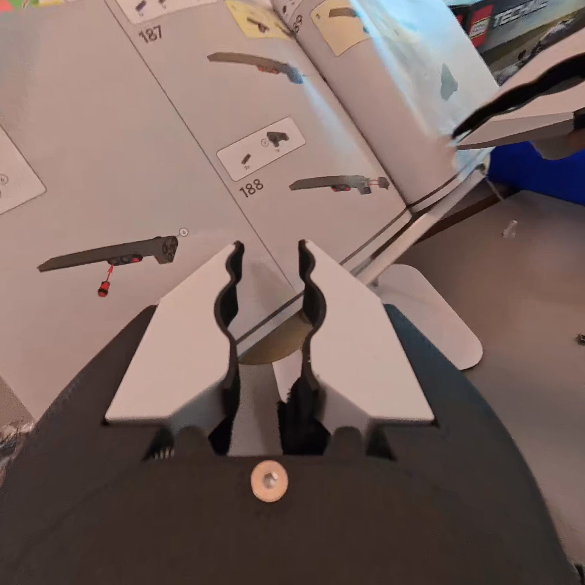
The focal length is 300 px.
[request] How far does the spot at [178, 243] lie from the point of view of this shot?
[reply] around 145 mm
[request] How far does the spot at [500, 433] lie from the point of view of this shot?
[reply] around 65 mm
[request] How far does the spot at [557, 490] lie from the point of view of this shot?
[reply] around 258 mm
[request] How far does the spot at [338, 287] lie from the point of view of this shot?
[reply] around 103 mm
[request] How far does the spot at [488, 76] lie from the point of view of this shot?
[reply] around 317 mm
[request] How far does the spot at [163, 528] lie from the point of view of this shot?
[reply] around 45 mm
